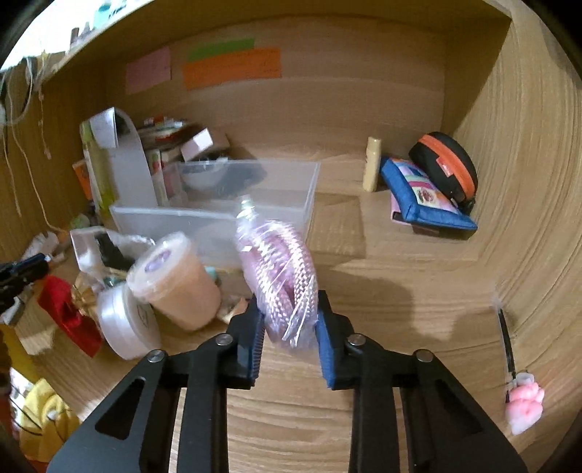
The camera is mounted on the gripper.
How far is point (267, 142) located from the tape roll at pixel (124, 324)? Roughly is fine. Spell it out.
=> forty centimetres
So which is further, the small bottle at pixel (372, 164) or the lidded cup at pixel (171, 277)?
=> the small bottle
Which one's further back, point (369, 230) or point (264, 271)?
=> point (369, 230)
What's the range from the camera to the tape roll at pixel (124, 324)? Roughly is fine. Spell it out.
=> twelve centimetres
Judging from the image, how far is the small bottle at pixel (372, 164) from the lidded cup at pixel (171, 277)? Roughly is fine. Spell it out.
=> thirty-six centimetres
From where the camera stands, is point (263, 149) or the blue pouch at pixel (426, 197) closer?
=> the blue pouch at pixel (426, 197)
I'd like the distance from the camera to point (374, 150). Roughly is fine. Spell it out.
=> thirty-four centimetres
